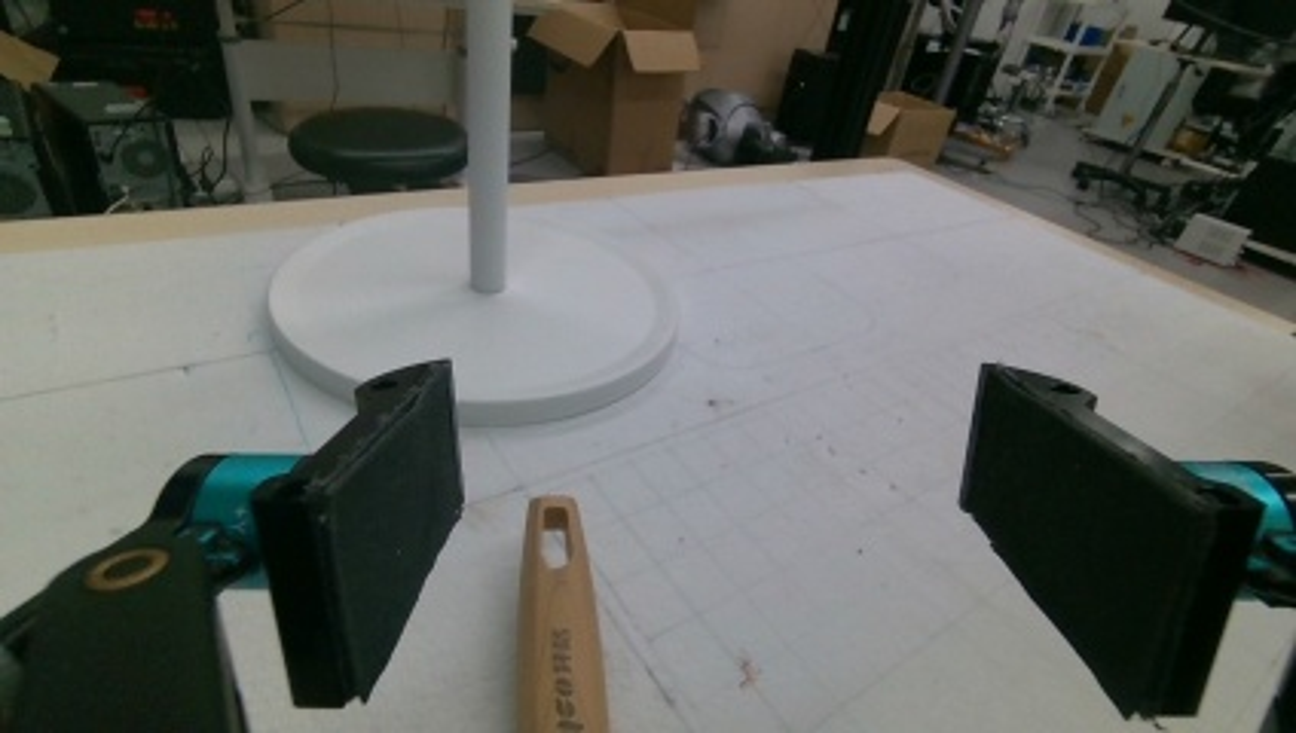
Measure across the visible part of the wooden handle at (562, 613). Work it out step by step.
Real size ≈ 2.2 cm
Edge pixels: (521, 613), (597, 613)
Size in pixels = 597 - 521 = 76 px
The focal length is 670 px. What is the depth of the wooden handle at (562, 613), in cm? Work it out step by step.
Distance from the camera = focal length × real size / size in pixels = 670 × 2.2 / 76 = 19.4 cm
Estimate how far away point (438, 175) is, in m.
1.185
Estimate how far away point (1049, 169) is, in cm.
358.5
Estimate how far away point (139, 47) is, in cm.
222.2
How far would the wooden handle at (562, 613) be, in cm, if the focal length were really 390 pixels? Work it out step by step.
Distance from the camera = focal length × real size / size in pixels = 390 × 2.2 / 76 = 11.3 cm
